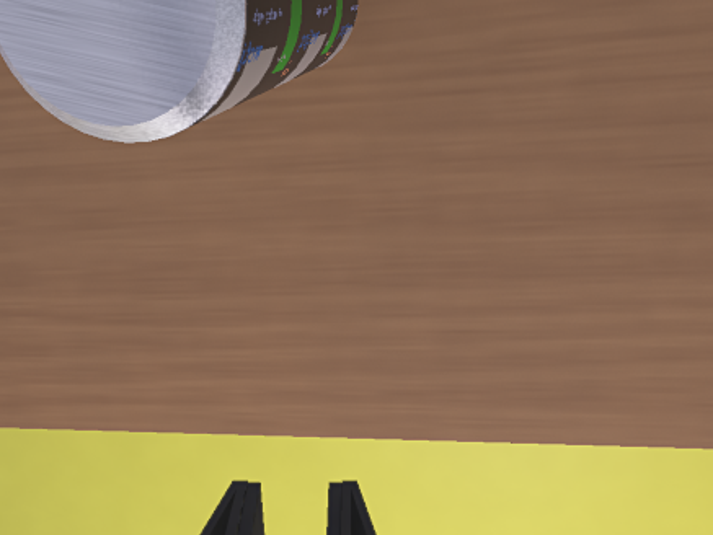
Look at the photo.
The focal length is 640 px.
Q1. Need depth of pixel 322,124 from the camera. In meters, please.
A1. 0.253

Q2. which is deeper pixel 281,201 or the can near 162,26
A2. pixel 281,201

Q3. Does pixel 142,253 lie farther from the camera than pixel 82,57? True or false?
A3. True.

Q4. Can you tell how far pixel 349,126 is from the camera? In meters, please.
A4. 0.251

